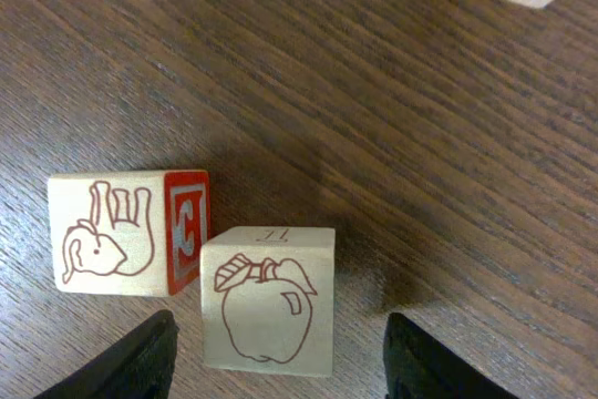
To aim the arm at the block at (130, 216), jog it 35 millimeters to the left and 32 millimeters up.
